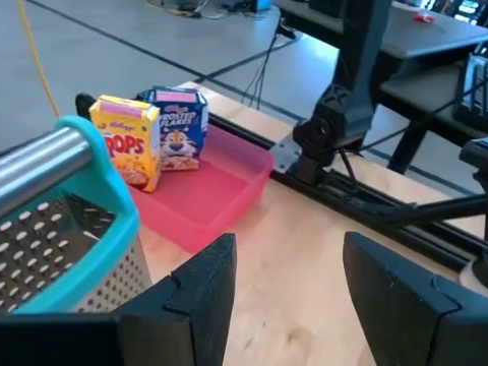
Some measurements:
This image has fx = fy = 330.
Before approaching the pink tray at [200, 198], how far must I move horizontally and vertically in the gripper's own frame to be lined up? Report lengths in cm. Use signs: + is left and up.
[+9.5, -13.0]
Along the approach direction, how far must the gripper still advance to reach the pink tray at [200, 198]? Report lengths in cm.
36.0
